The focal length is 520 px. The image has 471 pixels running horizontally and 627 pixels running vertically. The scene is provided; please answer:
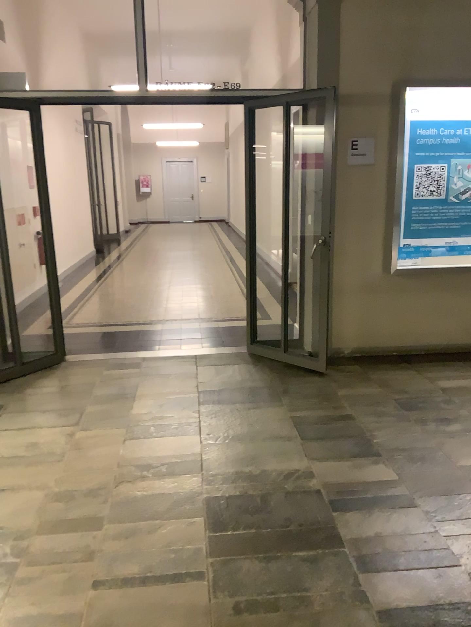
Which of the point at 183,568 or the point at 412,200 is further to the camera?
the point at 412,200

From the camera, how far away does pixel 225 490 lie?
2.61 m

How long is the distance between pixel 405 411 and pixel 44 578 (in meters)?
2.39

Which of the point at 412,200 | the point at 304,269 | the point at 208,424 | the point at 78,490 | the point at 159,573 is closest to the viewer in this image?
the point at 159,573

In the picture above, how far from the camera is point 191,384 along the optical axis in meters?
3.94

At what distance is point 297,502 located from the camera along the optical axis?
2500mm

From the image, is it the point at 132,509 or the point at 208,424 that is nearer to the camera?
the point at 132,509

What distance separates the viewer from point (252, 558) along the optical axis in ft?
6.98

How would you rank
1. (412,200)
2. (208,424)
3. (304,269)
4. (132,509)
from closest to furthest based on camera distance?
(132,509), (208,424), (304,269), (412,200)

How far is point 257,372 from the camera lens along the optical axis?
417 cm

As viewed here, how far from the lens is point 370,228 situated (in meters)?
4.26

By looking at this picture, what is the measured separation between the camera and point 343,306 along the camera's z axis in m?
4.48

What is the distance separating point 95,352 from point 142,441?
5.54 feet

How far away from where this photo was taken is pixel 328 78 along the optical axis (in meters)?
3.97

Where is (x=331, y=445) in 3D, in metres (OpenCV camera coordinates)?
(0.56, 0.81, 3.03)

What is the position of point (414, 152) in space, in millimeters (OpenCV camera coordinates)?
(1454, -1251, 4234)

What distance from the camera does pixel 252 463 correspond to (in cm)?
286

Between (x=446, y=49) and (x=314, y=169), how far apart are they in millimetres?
1462

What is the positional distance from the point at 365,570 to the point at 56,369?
9.78ft

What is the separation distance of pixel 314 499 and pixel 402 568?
0.53m

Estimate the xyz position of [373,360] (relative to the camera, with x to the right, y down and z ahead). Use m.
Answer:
(1.20, 0.46, 4.54)

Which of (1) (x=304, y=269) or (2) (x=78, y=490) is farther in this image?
(1) (x=304, y=269)

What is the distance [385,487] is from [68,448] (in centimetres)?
175
